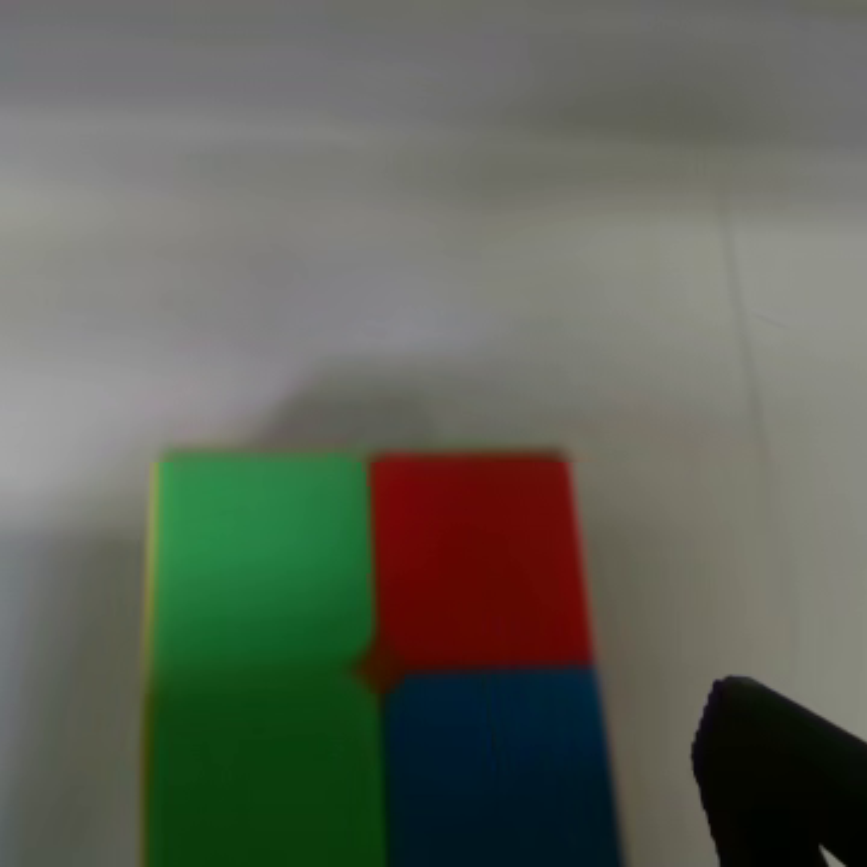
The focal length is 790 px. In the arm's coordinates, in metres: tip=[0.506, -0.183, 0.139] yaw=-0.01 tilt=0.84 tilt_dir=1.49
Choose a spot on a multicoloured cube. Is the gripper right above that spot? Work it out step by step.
Multicoloured cube: at (379, 733)
Spot straight below the gripper: (326, 683)
Offset right in the picture ≈ 0.005 m
Offset up in the picture ≈ -0.005 m
Picture right, in the arm's axes = (cos(yaw), sin(yaw)) = (cos(-0.01), sin(-0.01)) = (1.000, -0.010)
Picture up, in the arm's axes = (-sin(yaw), cos(yaw)) = (0.010, 1.000)
Move = offset right · picture right + offset up · picture up = 0.005 · (1.000, -0.010) + (-0.005) · (0.010, 1.000) = (0.005, -0.005) m
Target = tip + move = (0.506, -0.183) + (0.005, -0.005) = (0.511, -0.188) m
Distance to move = √(0.005² + (-0.005)²) = 0.007 m
Lined up (within 0.02 m)? 0.007 < 0.02, so yes
